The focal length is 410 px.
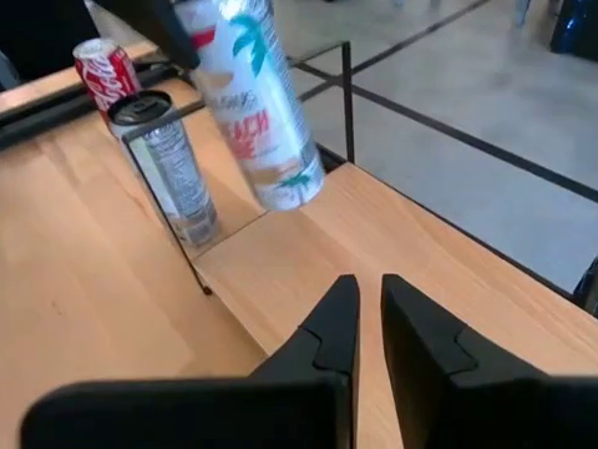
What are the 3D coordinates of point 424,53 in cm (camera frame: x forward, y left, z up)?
(251.1, -79.3, 108.2)

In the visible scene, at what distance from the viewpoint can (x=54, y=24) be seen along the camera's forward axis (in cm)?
214.7

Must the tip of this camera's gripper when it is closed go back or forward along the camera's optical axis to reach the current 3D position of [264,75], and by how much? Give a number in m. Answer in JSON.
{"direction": "forward", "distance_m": 0.127}

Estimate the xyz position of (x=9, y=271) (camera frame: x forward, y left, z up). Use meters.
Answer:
(0.459, 0.307, -0.050)

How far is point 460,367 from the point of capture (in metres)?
0.059

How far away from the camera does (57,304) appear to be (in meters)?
0.420

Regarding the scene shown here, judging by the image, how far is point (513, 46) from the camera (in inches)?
95.66

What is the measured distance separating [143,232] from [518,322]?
39.1 cm

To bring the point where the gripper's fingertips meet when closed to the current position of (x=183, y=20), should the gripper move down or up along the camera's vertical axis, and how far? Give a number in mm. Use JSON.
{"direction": "up", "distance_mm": 122}

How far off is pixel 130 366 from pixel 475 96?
219.3 cm

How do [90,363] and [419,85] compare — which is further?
[419,85]

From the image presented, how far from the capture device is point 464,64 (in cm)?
235.8

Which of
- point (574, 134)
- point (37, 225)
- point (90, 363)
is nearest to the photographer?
point (90, 363)

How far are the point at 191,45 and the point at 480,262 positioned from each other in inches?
10.61

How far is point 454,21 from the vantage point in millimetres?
2785

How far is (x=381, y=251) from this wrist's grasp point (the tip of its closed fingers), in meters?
0.254

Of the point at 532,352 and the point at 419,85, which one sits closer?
the point at 532,352

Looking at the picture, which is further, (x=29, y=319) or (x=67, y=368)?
(x=29, y=319)

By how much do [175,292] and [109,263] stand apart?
0.092 m

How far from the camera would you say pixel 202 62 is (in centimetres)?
22.7

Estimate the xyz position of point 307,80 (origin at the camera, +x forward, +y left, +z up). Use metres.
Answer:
(2.480, -0.055, 0.873)

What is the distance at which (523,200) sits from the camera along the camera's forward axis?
153.1 cm

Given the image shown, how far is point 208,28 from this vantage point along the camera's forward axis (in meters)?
0.211

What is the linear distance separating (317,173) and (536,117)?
2.024m

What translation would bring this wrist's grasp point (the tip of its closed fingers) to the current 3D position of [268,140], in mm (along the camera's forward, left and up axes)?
(154, 39, 72)

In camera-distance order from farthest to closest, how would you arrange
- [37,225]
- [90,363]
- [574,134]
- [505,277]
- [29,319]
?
[574,134] → [37,225] → [29,319] → [90,363] → [505,277]

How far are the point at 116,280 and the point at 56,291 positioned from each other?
5.9 cm
